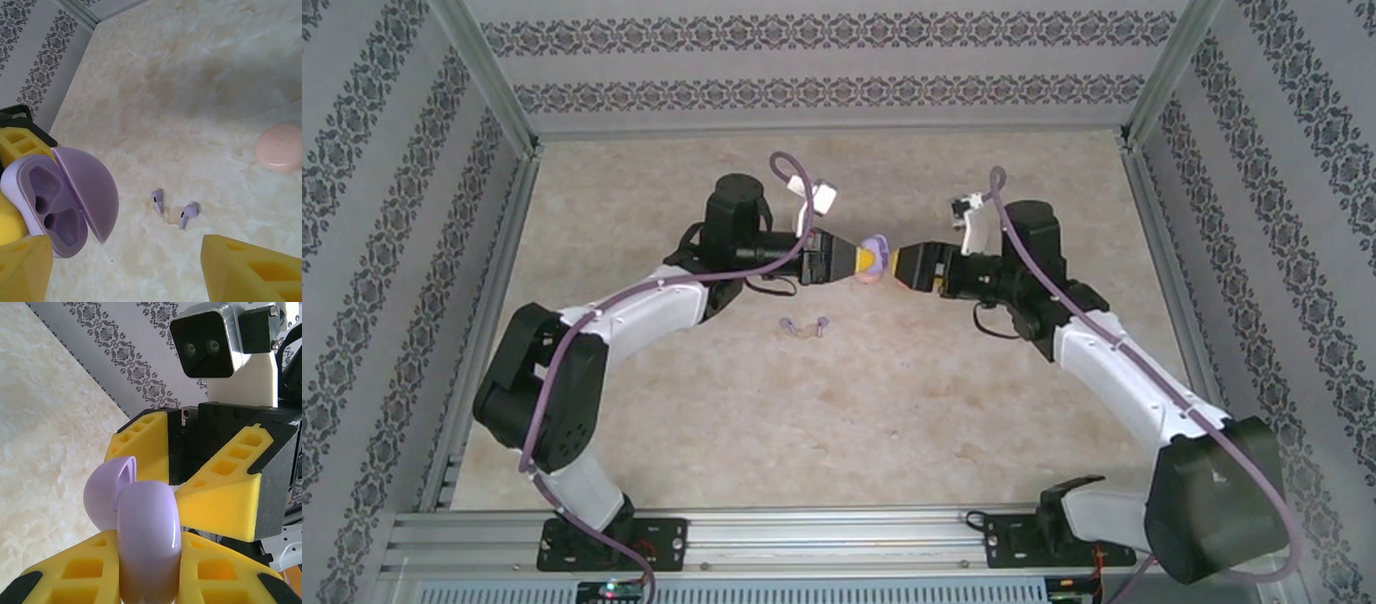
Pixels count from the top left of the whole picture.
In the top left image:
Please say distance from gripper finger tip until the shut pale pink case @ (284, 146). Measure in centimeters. 21.3
